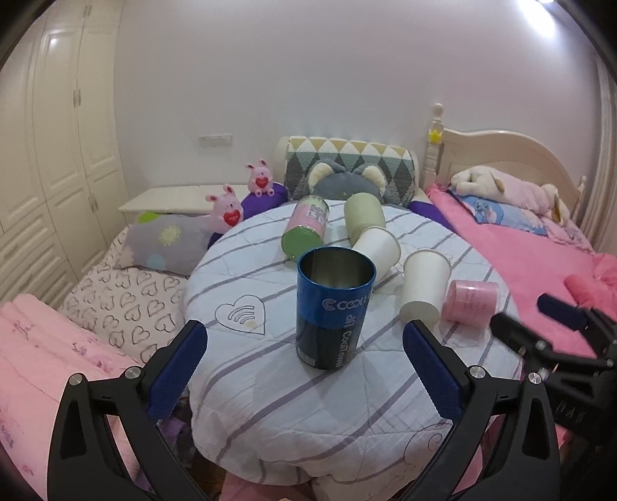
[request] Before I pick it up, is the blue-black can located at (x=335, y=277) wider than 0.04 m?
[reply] yes
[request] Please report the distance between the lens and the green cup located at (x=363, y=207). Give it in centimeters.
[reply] About 41.7 cm.
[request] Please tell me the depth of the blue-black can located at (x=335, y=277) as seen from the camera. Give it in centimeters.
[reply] It's about 22.9 cm away.
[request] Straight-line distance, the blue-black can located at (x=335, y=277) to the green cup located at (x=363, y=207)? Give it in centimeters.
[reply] It's about 22.8 cm.
